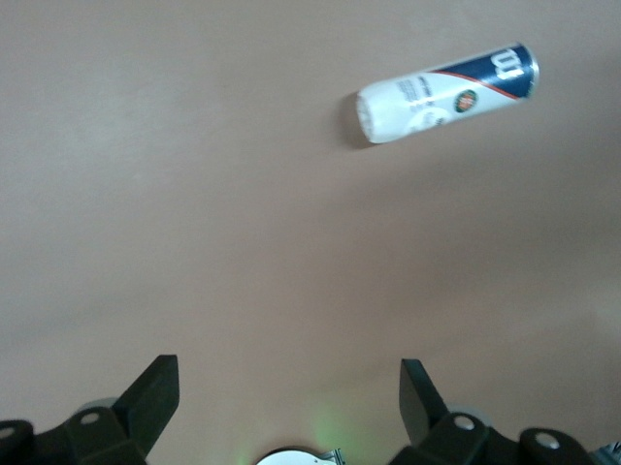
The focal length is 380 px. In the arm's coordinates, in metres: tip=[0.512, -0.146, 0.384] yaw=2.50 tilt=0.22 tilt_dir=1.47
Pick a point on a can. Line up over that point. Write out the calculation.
Can: pixel (400, 107)
Going straight down, the gripper lands at: (274, 207)
Gap right in the picture ≈ 0.155 m
Gap up in the picture ≈ 0.131 m
Picture right, in the arm's axes = (cos(yaw), sin(yaw)) = (cos(2.50), sin(2.50)) = (-0.801, 0.598)
Picture up, in the arm's axes = (-sin(yaw), cos(yaw)) = (-0.598, -0.801)
Move = gap right × picture right + gap up × picture up = 0.155 × (-0.801, 0.598) + 0.131 × (-0.598, -0.801) = (-0.202, -0.012) m
Goal = tip + move = (0.512, -0.146) + (-0.202, -0.012) = (0.310, -0.158) m
Distance to move = √((-0.202)² + (-0.012)²) = 0.202 m
Lined up before moving (within 0.02 m)? 0.202 ≥ 0.02, so no
